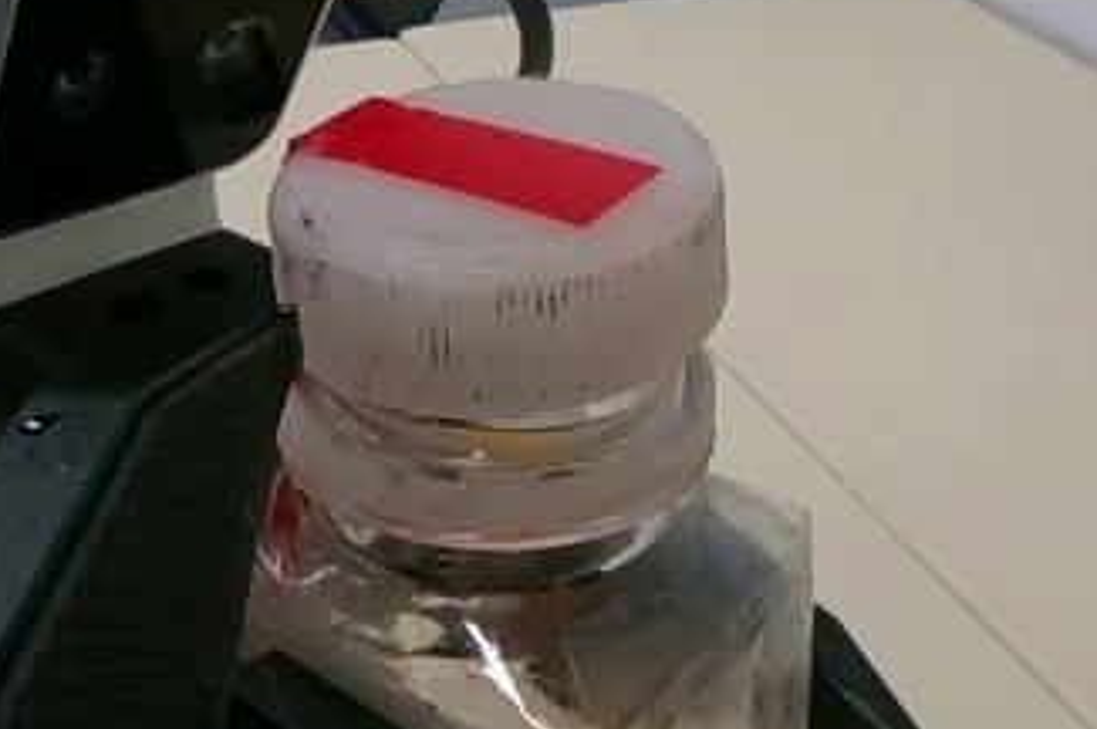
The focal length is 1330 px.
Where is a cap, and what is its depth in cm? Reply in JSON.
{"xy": [497, 244], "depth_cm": 10.9}
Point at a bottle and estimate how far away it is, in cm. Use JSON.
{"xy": [511, 555], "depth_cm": 11.6}
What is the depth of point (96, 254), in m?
0.16
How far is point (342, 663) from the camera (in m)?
0.12
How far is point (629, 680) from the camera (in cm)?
11.3
